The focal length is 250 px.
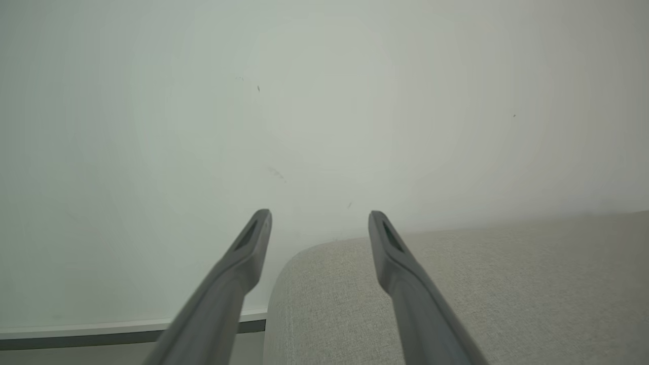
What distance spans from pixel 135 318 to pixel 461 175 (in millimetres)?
858

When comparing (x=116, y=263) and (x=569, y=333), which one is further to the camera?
(x=116, y=263)

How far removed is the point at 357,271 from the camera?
348mm

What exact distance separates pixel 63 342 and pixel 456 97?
3.583 feet

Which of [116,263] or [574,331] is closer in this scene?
[574,331]

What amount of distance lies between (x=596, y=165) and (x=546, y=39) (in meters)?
0.351

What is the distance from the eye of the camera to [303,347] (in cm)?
26.6

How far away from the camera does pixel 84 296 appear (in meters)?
0.555

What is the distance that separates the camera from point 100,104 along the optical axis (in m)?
0.425

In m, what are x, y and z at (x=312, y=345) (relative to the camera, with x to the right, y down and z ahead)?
(-0.012, 0.154, 0.264)

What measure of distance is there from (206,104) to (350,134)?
0.910 ft

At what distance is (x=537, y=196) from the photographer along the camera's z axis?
2.003ft

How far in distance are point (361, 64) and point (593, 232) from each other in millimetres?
494

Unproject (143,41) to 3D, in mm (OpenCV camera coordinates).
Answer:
(-301, -269, 403)

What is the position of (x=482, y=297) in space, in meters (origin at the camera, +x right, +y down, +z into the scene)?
(0.182, 0.109, 0.278)

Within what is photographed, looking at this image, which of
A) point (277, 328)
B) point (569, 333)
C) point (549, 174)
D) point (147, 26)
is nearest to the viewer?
point (569, 333)

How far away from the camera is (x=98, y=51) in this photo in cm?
39.8

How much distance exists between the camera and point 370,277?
33.2 centimetres

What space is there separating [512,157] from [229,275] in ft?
2.253

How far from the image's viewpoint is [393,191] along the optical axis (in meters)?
0.568

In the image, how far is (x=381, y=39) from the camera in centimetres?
44.9

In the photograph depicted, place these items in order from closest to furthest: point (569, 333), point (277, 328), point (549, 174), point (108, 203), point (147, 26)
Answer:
1. point (569, 333)
2. point (277, 328)
3. point (147, 26)
4. point (108, 203)
5. point (549, 174)

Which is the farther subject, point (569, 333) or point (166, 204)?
point (166, 204)
